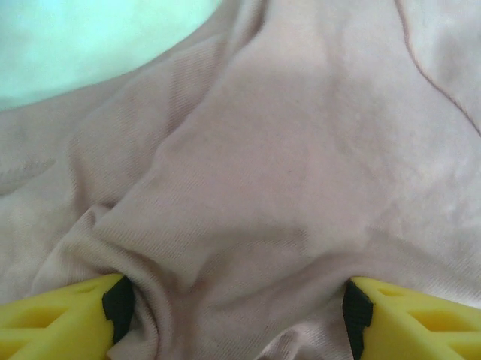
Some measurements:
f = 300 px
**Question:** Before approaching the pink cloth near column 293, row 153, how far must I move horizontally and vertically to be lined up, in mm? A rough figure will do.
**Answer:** Right: 19mm, up: 36mm.

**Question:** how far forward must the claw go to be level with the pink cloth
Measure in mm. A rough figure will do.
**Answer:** Approximately 28mm.

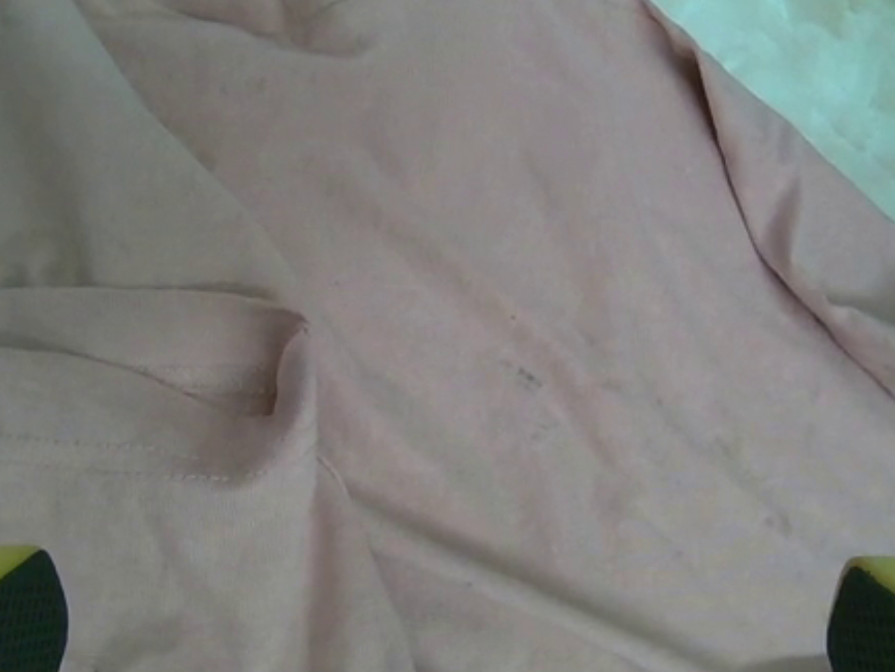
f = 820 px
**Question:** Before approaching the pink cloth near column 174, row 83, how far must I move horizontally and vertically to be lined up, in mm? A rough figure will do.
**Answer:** Left: 75mm, up: 27mm.

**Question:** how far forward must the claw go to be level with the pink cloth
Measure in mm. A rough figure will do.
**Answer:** Approximately 156mm.

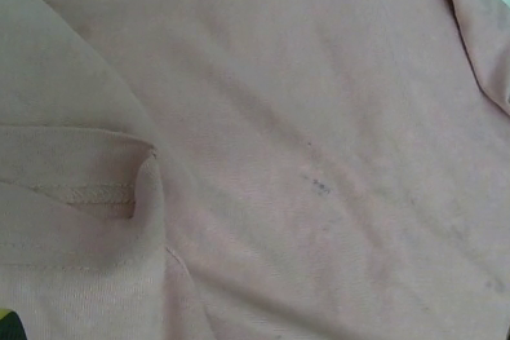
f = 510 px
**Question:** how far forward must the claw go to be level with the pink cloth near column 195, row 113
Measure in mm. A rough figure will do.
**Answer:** Approximately 117mm.

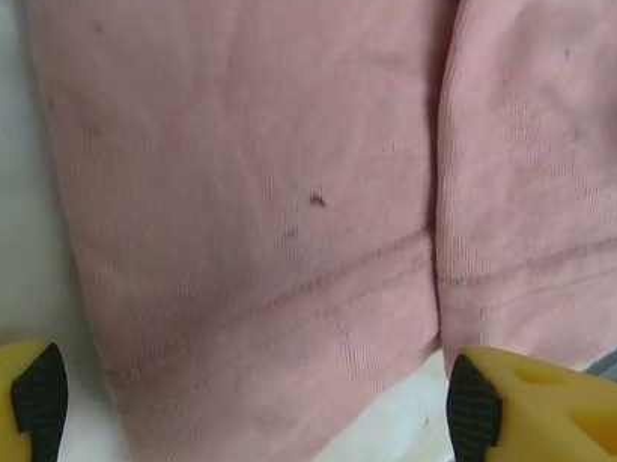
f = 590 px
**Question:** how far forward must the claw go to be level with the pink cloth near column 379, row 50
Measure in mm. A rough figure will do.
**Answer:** Approximately 53mm.

